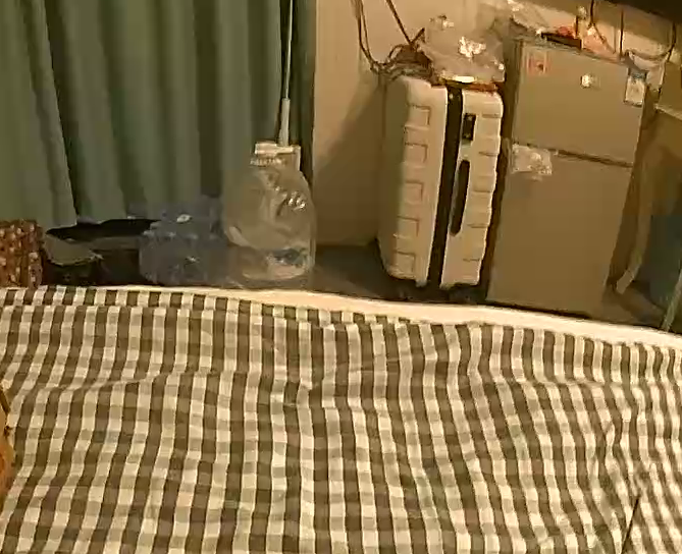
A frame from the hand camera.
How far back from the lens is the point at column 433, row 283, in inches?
71.3
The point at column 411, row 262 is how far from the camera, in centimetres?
177.8
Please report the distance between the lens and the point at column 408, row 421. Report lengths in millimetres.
428
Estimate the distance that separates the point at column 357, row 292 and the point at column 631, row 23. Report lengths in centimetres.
131.0
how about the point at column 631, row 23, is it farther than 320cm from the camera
no
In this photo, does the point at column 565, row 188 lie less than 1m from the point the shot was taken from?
no
